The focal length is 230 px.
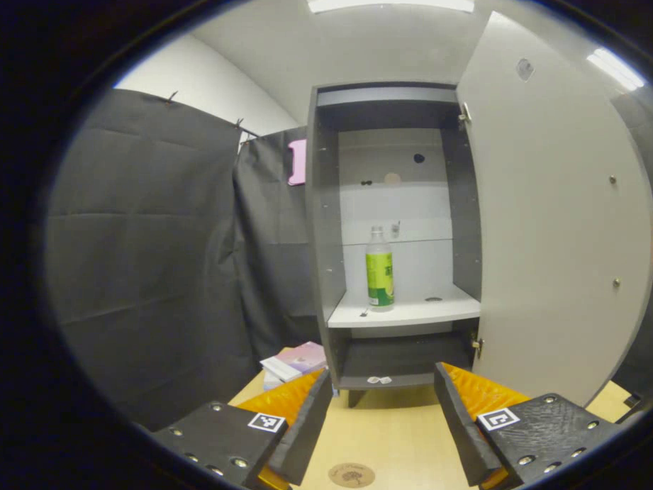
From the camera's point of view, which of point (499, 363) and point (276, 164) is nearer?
point (499, 363)

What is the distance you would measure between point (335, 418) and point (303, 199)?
1.13 meters

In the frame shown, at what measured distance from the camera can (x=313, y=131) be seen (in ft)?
1.57

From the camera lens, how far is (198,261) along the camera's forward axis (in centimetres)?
102.8

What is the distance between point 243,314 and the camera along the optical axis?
3.903 ft

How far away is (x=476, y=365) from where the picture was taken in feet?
1.32

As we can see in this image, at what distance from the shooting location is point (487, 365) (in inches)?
13.52

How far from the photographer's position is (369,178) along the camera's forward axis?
754 mm

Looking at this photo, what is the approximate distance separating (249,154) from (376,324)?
4.482 ft

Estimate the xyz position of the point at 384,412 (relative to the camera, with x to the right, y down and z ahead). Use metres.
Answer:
(0.137, 0.567, 0.486)

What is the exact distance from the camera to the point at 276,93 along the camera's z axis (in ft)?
6.95

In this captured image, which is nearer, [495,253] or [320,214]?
[495,253]

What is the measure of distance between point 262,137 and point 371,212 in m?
1.05

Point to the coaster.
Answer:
[352, 475]

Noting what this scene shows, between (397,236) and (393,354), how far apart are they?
452 millimetres

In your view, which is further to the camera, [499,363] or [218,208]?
[218,208]

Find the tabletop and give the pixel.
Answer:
(384, 431)

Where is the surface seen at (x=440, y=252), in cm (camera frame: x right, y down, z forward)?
(39.1, 3.0, 71.0)

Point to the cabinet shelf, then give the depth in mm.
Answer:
[413,312], 494 mm

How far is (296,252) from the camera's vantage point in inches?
45.71
